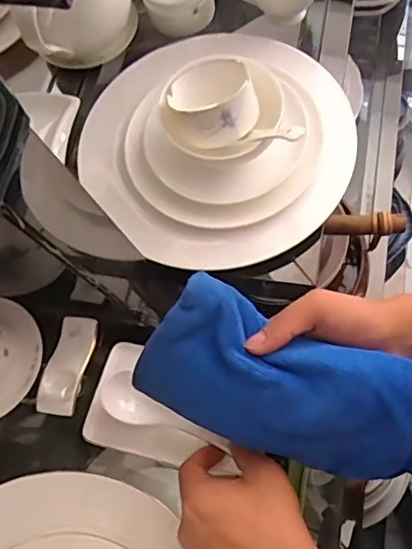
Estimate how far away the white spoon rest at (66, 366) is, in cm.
45.2
